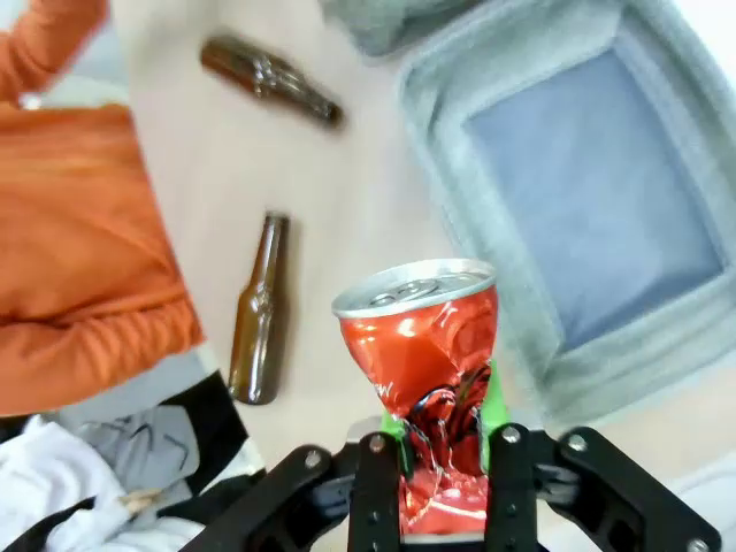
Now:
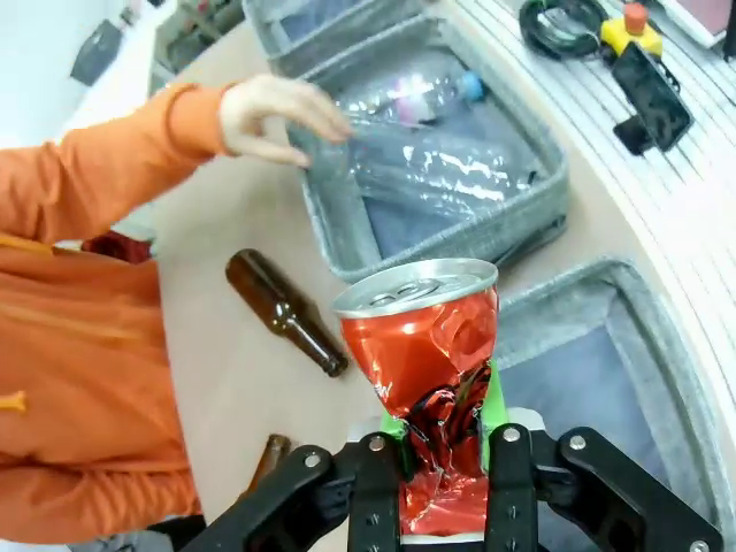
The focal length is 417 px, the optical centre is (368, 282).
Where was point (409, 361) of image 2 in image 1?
moved
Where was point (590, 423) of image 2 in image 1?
[612, 154]
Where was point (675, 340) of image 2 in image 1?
[687, 51]
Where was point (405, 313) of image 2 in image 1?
moved
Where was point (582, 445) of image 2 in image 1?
on the gripper
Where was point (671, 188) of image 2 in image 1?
out of view
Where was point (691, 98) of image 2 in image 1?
out of view
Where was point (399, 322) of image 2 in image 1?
moved
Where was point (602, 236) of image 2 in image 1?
out of view
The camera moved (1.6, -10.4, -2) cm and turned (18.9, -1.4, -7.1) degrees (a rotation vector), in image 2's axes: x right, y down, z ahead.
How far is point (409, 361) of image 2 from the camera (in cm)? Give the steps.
In image 1: it moved, so can't triangulate
Estimated depth: about 10.9 cm
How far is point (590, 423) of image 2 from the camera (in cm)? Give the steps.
In image 1: (612, 154)
Lens distortion: too large to triangulate
Estimated depth: about 31.5 cm
